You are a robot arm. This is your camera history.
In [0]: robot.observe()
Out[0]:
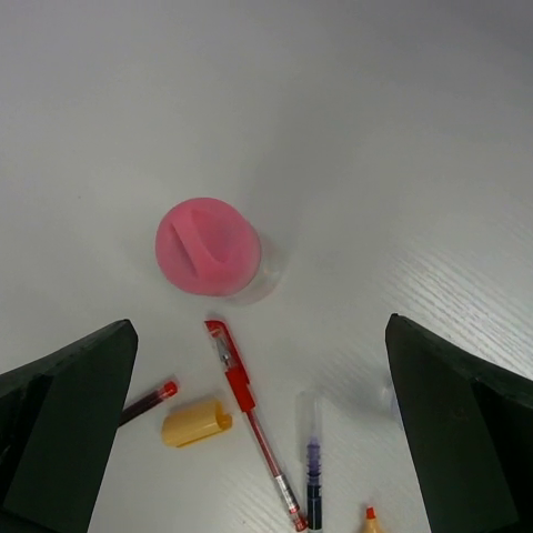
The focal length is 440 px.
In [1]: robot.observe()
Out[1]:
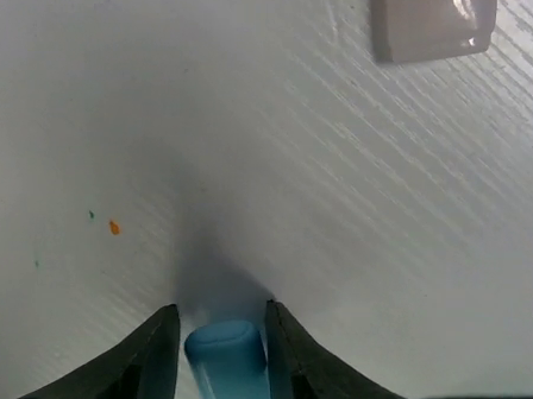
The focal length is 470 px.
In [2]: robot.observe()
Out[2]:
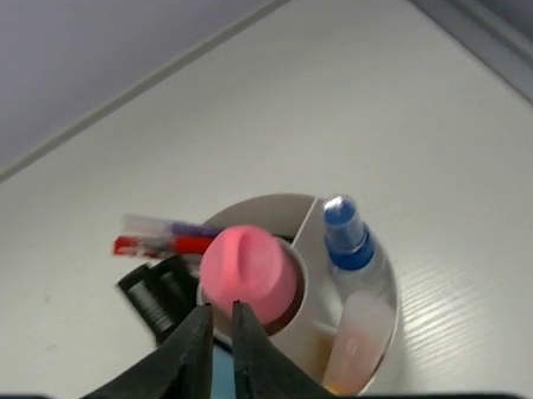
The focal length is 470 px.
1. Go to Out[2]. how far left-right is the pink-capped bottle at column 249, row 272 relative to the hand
right 0.4 in
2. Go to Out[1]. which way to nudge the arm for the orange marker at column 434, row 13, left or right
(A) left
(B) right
(B) right
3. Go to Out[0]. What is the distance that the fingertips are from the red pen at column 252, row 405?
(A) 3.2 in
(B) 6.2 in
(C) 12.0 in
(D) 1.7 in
(B) 6.2 in
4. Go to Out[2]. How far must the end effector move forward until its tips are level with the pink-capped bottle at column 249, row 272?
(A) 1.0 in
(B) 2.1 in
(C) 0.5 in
(B) 2.1 in
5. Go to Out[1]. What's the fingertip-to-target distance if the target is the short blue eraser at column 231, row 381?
0.8 in
